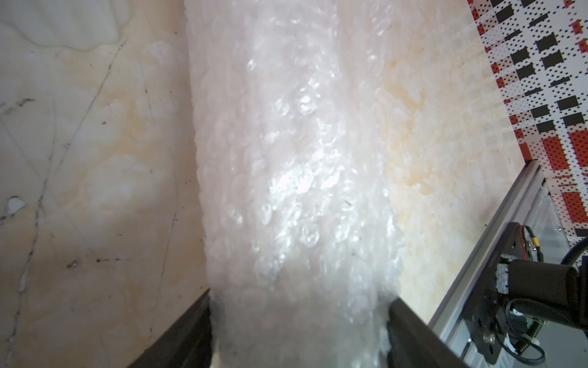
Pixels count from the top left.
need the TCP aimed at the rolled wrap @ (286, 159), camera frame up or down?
Up.
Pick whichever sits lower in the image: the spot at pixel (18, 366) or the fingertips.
The spot at pixel (18, 366).
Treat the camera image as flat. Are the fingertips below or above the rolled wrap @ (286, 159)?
Below.
